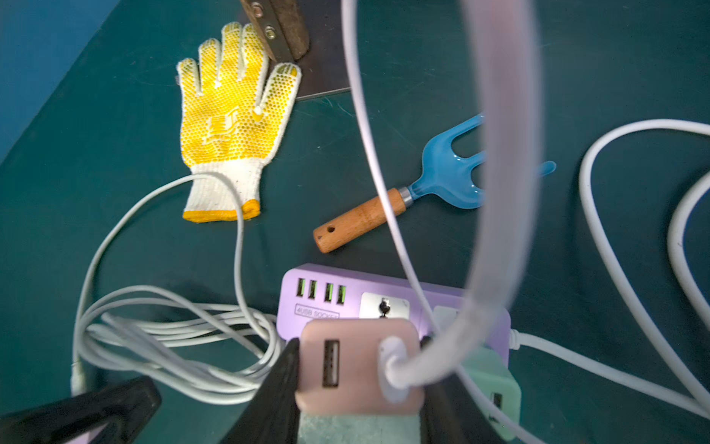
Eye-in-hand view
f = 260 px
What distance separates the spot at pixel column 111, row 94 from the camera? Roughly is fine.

Its depth is about 33 cm.

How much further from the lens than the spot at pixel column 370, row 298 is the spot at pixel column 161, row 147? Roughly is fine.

It's 12 cm farther away.

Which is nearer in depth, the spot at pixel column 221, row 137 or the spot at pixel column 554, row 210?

the spot at pixel column 554, row 210

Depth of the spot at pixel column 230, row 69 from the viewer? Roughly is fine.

I'd say 29 cm.

